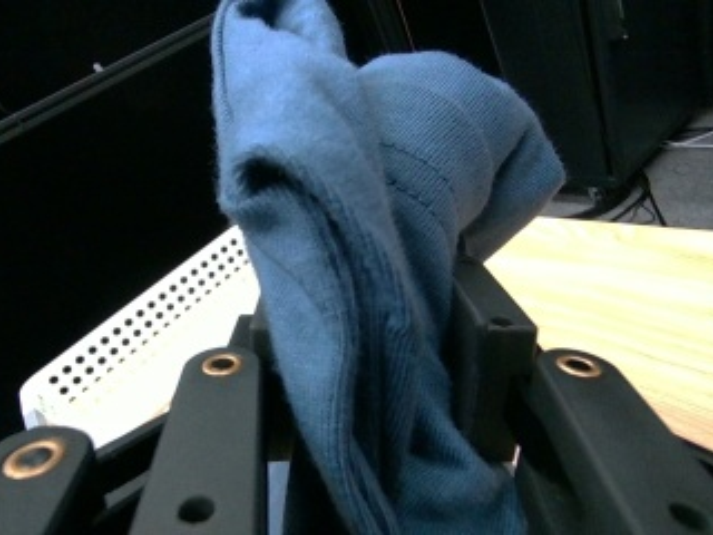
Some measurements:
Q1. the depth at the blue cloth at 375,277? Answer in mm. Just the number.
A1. 69

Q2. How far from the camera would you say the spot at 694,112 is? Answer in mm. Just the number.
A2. 1818

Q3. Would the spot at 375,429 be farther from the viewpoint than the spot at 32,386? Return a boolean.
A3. false

